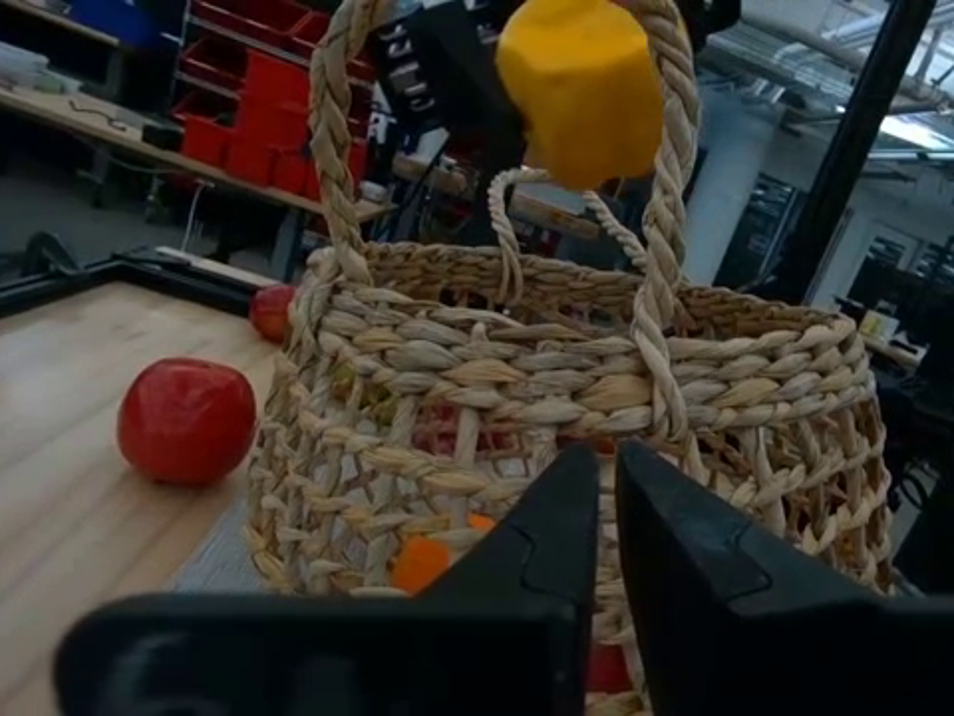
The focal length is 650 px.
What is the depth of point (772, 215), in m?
4.911
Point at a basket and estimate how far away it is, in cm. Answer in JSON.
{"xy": [416, 321], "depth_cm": 18.4}
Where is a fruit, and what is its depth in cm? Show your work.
Location: (269, 305)
Opposite edges: (267, 338), (273, 286)
Size in pixels = sqrt((273 - 267)**2 + (338 - 286)**2) = 52 px
Physical size ~ 5.6 cm
Depth = focal length * physical size / size in pixels = 650 * 5.6 / 52 = 70.0 cm
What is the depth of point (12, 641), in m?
0.263
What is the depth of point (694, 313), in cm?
35.6
